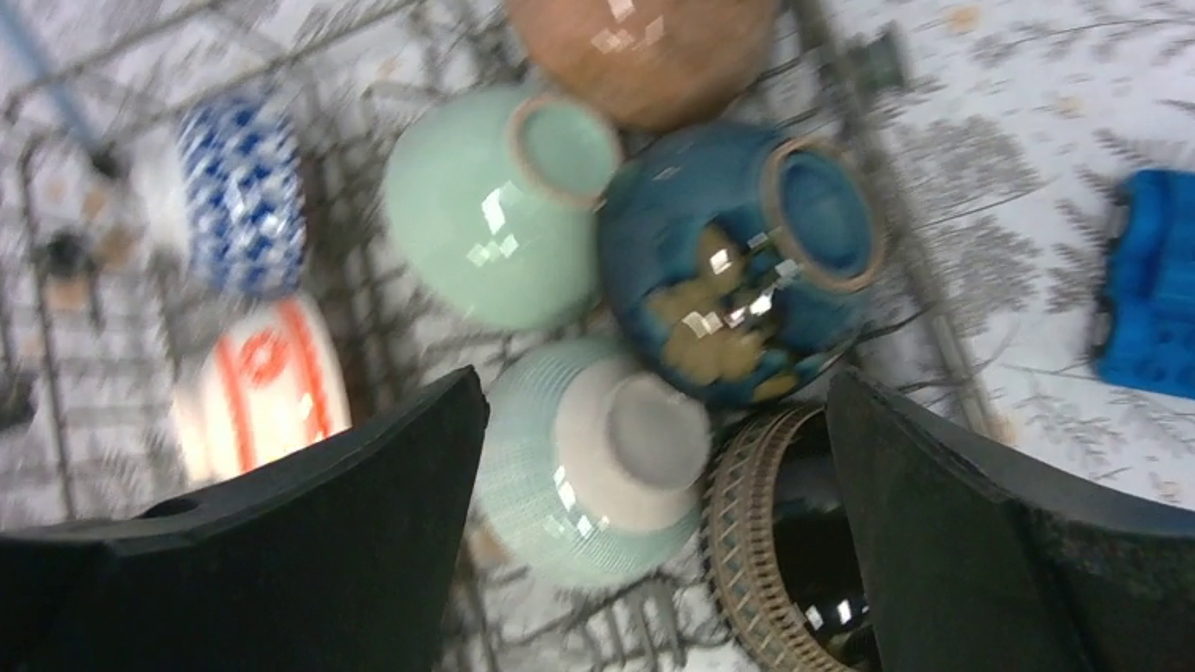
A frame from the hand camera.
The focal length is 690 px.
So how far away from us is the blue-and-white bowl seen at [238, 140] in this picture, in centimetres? roughly 32 centimetres
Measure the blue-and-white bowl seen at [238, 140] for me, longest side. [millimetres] roughly 101 millimetres
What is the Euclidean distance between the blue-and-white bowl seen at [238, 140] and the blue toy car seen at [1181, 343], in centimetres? roughly 43 centimetres
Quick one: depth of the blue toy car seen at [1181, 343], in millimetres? roughly 281 millimetres
